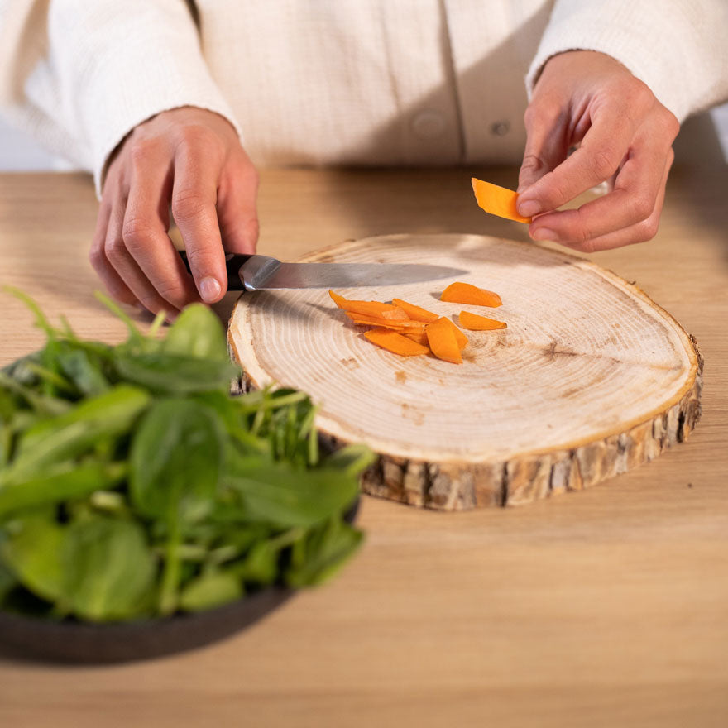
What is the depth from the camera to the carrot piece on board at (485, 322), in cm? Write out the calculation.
Opposite edges: (458, 315), (506, 328)
Actual size parallel to the image plane ≈ 2.3 cm
Size in pixels = sqrt((506 - 458)^2 + (328 - 315)^2) = 50 px
Focal length ≈ 1990 px
Depth = focal length * actual size / size in pixels = 1990 * 2.3 / 50 = 91.5 cm
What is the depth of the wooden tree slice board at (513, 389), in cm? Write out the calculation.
Opposite edges: (233, 357), (701, 357)
Actual size parallel to the image plane ≈ 21.1 cm
Size in pixels = 701 - 233 = 468 px
Depth = focal length * actual size / size in pixels = 1990 * 21.1 / 468 = 89.7 cm
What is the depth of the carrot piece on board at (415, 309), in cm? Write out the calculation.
Opposite edges: (392, 302), (438, 319)
Actual size parallel to the image plane ≈ 2.3 cm
Size in pixels = sqrt((438 - 392)^2 + (319 - 302)^2) = 49 px
Depth = focal length * actual size / size in pixels = 1990 * 2.3 / 49 = 93.4 cm
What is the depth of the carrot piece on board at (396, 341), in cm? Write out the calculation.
Opposite edges: (367, 330), (425, 354)
Actual size parallel to the image plane ≈ 2.9 cm
Size in pixels = sqrt((425 - 367)^2 + (354 - 330)^2) = 63 px
Depth = focal length * actual size / size in pixels = 1990 * 2.9 / 63 = 91.6 cm
